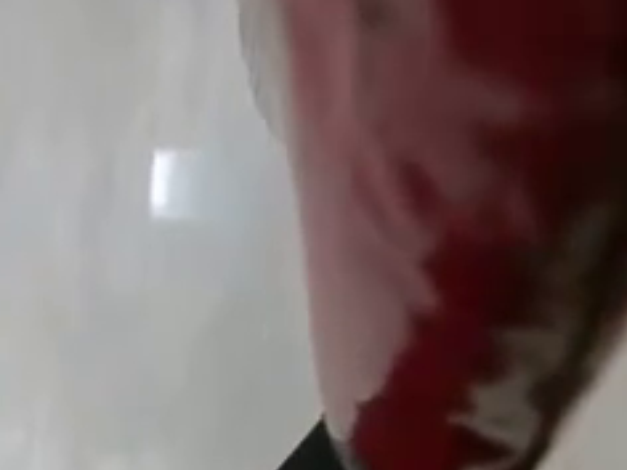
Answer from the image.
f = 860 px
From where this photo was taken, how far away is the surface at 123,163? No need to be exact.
approximately 32 cm
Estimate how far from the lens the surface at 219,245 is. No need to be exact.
approximately 31 cm
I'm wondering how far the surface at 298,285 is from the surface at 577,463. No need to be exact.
approximately 11 cm
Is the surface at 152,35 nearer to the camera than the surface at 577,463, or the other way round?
the surface at 577,463
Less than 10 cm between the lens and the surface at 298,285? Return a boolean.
false
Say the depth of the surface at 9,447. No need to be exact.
approximately 27 cm
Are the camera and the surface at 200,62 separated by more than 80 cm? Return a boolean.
false
